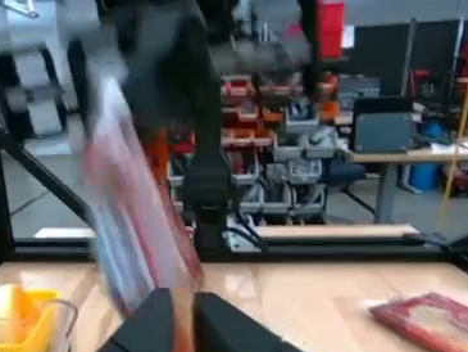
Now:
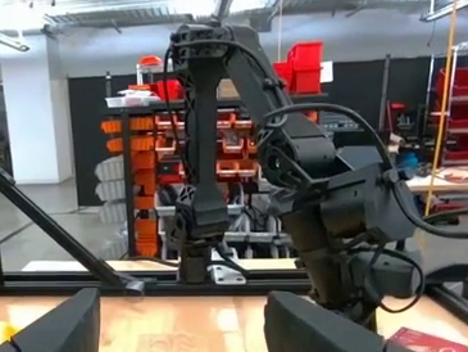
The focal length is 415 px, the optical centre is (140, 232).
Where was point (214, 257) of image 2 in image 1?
[230, 224]
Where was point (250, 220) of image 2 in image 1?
[264, 190]
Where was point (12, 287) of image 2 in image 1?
[23, 252]
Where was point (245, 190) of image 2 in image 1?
[260, 160]
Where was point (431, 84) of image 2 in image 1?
[459, 49]
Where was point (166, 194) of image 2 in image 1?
[178, 164]
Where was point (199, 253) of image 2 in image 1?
[214, 220]
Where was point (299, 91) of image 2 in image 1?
[320, 56]
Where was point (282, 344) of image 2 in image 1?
on the gripper
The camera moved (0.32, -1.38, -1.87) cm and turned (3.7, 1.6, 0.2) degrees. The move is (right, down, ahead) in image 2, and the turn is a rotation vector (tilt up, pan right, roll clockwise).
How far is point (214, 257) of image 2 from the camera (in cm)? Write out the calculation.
Match in image 1: (230, 224)
Lens distortion: small
Corrected for the turn = (230, 224) rotated by (-3.7, -1.6, -0.2) degrees = (218, 250)
Disparity in y = 250 - 257 = -7 px, too small to triangulate
Depth ≈ 75.0 cm
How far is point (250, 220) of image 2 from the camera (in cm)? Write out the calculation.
Match in image 1: (264, 190)
Lens distortion: small
Corrected for the turn = (264, 190) rotated by (-3.7, -1.6, -0.2) degrees = (251, 217)
Disparity in y = 217 - 220 = -3 px, too small to triangulate
Depth ≈ 234.8 cm
